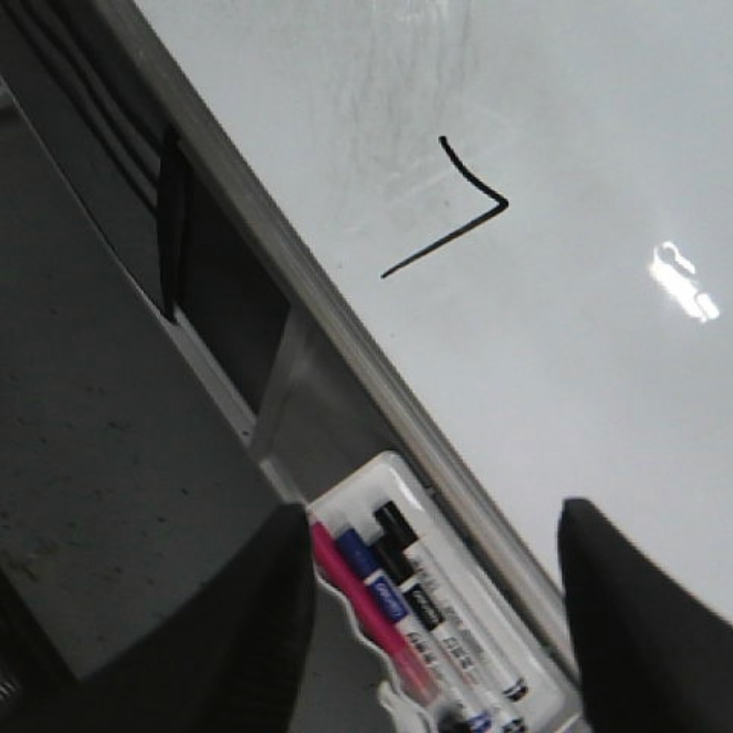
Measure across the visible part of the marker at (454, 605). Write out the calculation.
Actual size ≈ 14.6 cm
Edge pixels: (381, 505), (521, 698)
Size in the image = √((521 − 381)² + (698 − 505)²) = 238 px
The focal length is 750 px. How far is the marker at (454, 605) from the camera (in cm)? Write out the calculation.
Depth = focal length × actual size / size in the image = 750 × 14.6 / 238 = 46.0 cm
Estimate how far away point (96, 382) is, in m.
1.149
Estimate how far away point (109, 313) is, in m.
1.199
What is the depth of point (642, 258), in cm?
30.6
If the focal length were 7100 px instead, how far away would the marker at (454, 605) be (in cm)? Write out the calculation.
Depth = focal length × actual size / size in the image = 7100 × 14.6 / 238 = 435.5 cm
